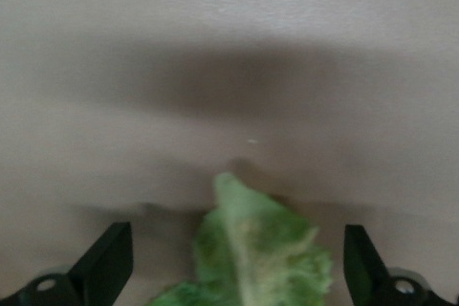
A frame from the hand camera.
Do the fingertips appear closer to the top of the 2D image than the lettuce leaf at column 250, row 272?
yes
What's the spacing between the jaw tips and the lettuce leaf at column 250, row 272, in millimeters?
16
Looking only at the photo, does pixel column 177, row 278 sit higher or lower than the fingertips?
lower
